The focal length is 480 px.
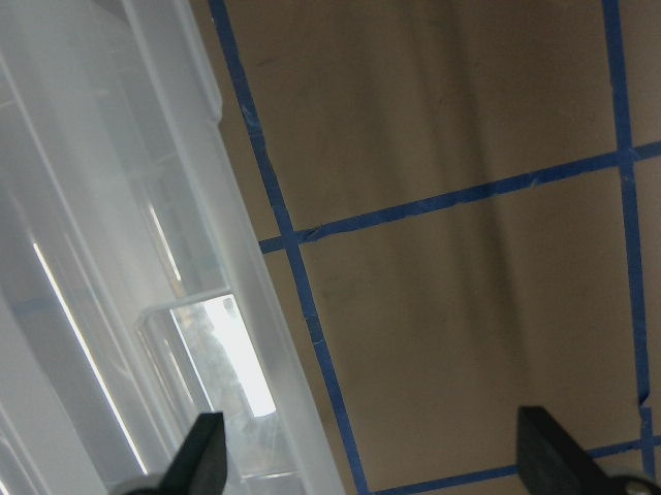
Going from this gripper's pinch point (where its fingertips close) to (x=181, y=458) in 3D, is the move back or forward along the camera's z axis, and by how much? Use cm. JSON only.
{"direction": "back", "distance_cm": 4.2}

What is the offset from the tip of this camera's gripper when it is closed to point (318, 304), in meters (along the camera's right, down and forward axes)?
(-0.022, -0.015, 0.200)

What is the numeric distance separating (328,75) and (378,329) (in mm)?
186

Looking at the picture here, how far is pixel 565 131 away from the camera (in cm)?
31.8

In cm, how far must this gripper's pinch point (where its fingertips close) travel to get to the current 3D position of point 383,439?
25.9

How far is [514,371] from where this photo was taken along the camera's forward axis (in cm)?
37.4

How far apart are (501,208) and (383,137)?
0.316ft

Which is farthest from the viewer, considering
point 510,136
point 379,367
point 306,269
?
point 379,367

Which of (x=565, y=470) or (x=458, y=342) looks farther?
(x=458, y=342)

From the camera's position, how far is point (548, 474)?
12.2cm

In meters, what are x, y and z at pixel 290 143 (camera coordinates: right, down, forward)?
(-0.028, -0.070, 0.324)

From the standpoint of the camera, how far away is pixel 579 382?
375mm

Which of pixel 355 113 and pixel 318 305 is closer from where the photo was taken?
pixel 355 113

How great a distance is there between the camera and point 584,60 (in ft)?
0.998

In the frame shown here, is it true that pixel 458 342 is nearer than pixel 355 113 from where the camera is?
No

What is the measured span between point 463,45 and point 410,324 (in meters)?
0.197

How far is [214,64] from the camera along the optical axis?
1.014 ft

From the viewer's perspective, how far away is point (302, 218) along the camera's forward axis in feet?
1.115

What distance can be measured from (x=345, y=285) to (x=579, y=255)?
169 millimetres

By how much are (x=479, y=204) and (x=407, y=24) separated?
128mm

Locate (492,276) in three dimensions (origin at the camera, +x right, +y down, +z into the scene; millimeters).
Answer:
(116, 21, 350)

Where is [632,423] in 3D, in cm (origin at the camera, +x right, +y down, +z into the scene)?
(24.2, 14.2, 38.6)

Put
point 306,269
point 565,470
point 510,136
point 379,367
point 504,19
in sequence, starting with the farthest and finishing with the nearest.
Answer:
1. point 379,367
2. point 306,269
3. point 510,136
4. point 504,19
5. point 565,470

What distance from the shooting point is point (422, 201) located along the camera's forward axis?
334 millimetres

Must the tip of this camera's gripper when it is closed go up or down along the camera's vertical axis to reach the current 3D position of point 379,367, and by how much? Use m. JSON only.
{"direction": "down", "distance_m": 0.036}

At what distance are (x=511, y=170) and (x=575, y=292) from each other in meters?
0.106

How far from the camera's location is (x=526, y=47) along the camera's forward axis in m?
0.303
